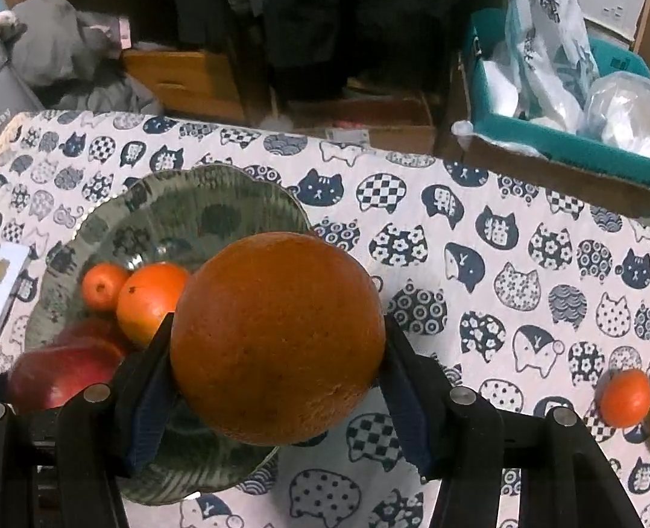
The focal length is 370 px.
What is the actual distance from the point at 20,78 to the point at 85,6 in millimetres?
432

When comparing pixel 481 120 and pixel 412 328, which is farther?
pixel 481 120

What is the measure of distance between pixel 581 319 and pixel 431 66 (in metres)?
0.48

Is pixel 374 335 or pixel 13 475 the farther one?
pixel 374 335

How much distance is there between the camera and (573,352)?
9.25 inches

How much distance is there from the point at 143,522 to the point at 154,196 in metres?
0.28

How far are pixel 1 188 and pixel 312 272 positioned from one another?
491 millimetres

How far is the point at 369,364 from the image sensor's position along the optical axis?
9.3 cm

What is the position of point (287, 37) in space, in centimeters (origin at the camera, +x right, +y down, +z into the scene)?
(-4.3, -30.3, 43.2)

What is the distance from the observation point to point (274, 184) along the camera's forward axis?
0.978 ft

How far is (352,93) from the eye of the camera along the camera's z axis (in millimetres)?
705

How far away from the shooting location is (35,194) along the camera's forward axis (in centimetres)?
33.4

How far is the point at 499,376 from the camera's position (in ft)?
0.75

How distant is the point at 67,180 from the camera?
1.098ft

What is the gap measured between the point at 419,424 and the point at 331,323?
0.102ft

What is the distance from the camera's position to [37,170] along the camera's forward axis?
1.111 ft

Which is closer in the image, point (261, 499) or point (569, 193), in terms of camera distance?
point (261, 499)

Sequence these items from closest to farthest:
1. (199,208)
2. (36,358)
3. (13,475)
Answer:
(13,475)
(36,358)
(199,208)

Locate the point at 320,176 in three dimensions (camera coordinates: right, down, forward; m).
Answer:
(-0.003, -0.072, 0.304)

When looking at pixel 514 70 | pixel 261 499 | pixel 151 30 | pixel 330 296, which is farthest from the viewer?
pixel 151 30

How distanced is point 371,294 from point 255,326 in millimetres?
32

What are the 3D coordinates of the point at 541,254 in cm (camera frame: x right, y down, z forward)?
(17.4, -0.3, 26.2)

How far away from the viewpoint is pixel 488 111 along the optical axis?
14.28 inches
